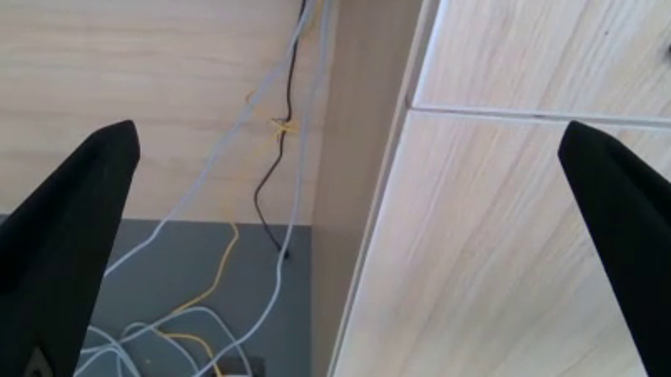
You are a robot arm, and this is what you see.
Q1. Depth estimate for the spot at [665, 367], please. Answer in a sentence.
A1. The distance between the lens and the spot at [665, 367] is 0.098 m.

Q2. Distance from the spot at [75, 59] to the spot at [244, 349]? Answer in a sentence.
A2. From the spot at [244, 349] to the spot at [75, 59] it is 0.618 m.

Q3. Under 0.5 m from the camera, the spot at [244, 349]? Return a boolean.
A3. false

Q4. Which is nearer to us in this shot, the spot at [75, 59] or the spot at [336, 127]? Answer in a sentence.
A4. Out of the spot at [75, 59] and the spot at [336, 127], closest to the camera is the spot at [336, 127].

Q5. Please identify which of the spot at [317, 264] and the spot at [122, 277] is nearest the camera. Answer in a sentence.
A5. The nearer to the camera, of the spot at [317, 264] and the spot at [122, 277], is the spot at [317, 264].

